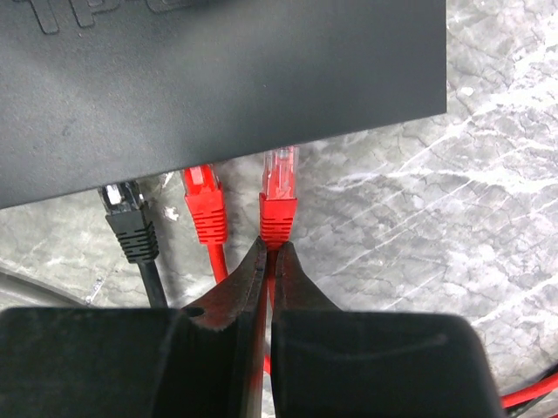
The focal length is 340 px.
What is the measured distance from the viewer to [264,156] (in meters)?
0.14

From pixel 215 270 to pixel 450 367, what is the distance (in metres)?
0.12

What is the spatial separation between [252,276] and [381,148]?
0.256 ft

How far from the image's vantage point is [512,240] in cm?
16.8

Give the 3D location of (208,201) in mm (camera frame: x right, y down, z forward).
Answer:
(-29, -2, 130)

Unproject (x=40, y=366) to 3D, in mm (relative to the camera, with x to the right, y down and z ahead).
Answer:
(-23, 15, 31)

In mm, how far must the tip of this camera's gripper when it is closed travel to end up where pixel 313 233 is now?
19

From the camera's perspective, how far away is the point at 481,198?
15.7 centimetres

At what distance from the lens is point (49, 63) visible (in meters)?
0.09

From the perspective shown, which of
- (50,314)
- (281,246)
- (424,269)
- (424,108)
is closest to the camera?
(50,314)

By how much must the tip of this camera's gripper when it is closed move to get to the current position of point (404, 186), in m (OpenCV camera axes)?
(0.057, -0.027, 0.001)

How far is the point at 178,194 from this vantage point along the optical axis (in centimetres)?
13.8

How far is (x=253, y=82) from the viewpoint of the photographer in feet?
0.34

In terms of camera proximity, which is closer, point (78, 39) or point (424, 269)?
point (78, 39)

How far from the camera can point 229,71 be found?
0.10 m

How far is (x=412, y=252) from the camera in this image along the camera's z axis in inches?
6.41

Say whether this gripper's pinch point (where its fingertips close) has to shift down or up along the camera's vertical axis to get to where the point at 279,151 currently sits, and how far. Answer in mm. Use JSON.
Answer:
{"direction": "up", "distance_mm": 38}

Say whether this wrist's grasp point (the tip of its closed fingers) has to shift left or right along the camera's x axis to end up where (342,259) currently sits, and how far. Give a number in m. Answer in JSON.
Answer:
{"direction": "right", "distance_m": 0.032}

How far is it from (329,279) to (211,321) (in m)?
0.10

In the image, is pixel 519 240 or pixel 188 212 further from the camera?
pixel 519 240

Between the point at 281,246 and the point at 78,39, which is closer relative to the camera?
the point at 78,39

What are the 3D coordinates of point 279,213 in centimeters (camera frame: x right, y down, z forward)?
(-0.2, 0.2, 13.1)

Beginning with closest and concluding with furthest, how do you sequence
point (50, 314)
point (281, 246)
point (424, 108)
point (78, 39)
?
point (50, 314)
point (78, 39)
point (424, 108)
point (281, 246)

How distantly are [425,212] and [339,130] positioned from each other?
0.227ft

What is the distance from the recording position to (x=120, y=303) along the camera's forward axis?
6.01 inches

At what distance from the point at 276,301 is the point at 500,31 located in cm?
13.3

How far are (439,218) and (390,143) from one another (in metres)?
0.04
